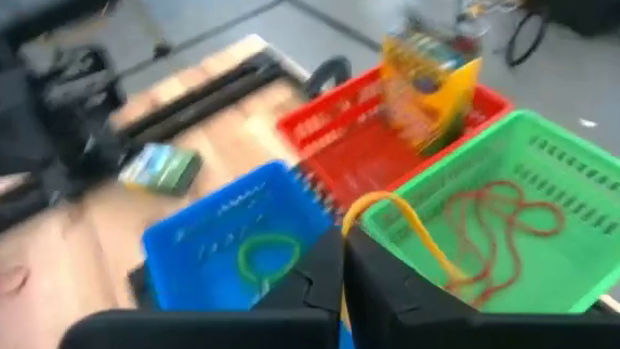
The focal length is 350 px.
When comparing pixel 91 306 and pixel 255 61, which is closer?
pixel 91 306

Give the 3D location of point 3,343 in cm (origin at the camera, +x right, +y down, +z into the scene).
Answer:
(-36.3, 20.0, 41.3)

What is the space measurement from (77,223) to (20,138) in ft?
1.192

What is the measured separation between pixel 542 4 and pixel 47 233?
248.3 centimetres

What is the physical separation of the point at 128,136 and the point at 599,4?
226.9 cm

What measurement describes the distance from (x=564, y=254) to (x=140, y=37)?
3121 millimetres

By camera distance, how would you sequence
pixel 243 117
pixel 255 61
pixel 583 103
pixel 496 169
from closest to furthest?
pixel 496 169 < pixel 243 117 < pixel 255 61 < pixel 583 103

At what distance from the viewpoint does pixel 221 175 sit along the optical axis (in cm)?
52.7

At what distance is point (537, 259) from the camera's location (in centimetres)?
23.7

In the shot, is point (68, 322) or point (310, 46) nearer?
point (68, 322)

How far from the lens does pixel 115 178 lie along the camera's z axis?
0.559 metres

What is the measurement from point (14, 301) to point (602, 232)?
627 mm

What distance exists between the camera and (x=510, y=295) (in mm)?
226

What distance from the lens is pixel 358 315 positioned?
0.271ft

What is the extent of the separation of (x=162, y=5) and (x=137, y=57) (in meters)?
0.812

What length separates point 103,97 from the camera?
295 mm

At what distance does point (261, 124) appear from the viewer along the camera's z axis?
0.585 meters

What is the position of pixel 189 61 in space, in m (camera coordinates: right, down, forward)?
(-0.816, -0.768, 2.392)

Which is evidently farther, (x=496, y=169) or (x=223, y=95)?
(x=223, y=95)

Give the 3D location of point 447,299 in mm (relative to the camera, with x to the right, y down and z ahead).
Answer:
(25, 23, 62)

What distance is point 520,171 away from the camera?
270mm

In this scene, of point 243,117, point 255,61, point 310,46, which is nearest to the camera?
point 243,117

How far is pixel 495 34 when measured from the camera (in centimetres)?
205.0
